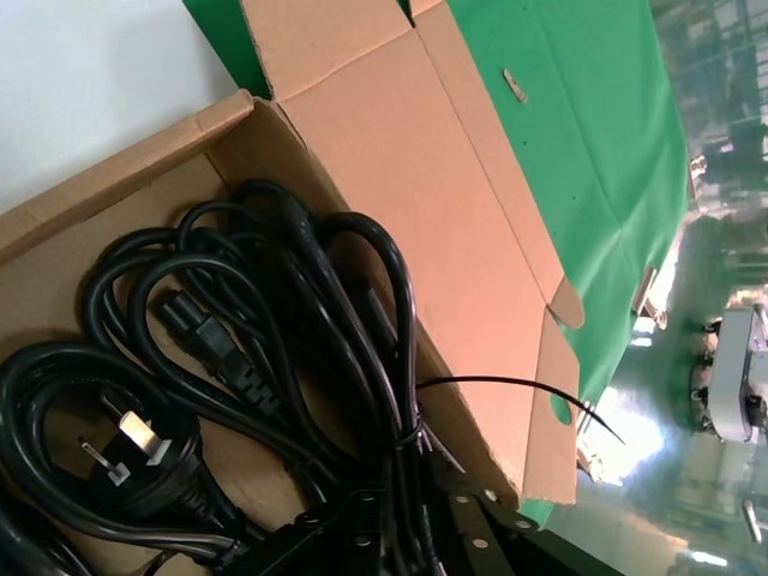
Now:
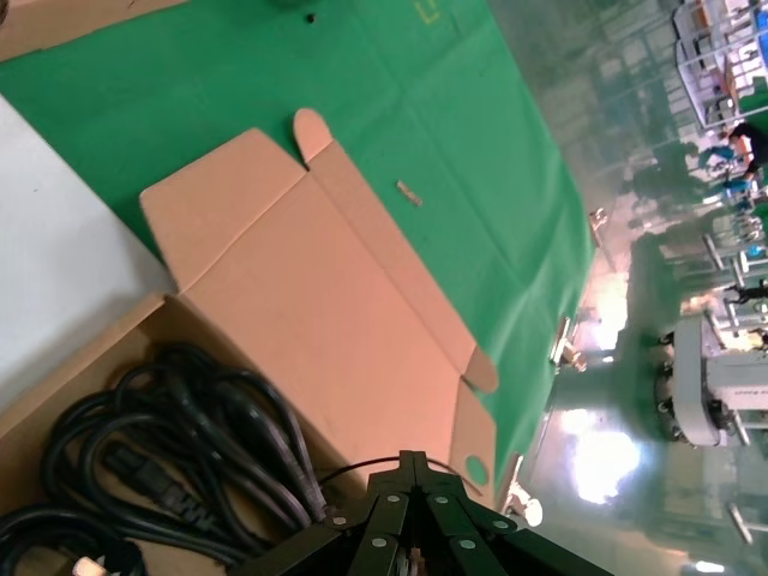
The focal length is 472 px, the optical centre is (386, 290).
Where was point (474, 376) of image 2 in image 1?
[559, 308]
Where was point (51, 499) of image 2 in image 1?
[93, 343]
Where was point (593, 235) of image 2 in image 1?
[690, 184]
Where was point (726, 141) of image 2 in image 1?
out of view
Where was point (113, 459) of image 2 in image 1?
[170, 308]
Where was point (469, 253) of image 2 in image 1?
[568, 172]
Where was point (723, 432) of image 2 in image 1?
[755, 429]
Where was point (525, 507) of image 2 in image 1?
[589, 463]
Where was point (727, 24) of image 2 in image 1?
out of view
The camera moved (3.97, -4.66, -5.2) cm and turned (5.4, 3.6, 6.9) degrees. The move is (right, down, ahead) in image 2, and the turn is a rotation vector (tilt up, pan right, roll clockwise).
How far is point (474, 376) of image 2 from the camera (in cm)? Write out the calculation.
In image 1: (559, 308)
Lens distortion: small
Corrected for the turn = (559, 308) rotated by (-5.4, -3.6, -6.9) degrees = (531, 333)
Parallax in x = 531 − 474 = 57 px
Pixels from centre = 531 − 386 = 145 px
Depth = (focal length × move right − pixels from centre × move ahead) ÷ parallax = (472 × 3.97 − 145 × (-5.2)) ÷ 57 = (1873.84 − (-754)) ÷ 57 = 2627.84 ÷ 57 = 46.1 cm
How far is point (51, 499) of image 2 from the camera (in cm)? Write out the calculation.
In image 1: (93, 343)
Lens distortion: small
Corrected for the turn = (93, 343) rotated by (-5.4, -3.6, -6.9) degrees = (56, 431)
Parallax in y = 431 − 499 = -68 px
Pixels from centre = 431 − 290 = 141 px
Depth = (focal length × move down − pixels from centre × move ahead) ÷ parallax = (472 × (-4.66) − 141 × (-5.2)) ÷ (-68) = (-2199.52 − (-733.2)) ÷ (-68) = -1466.32 ÷ (-68) = 21.6 cm
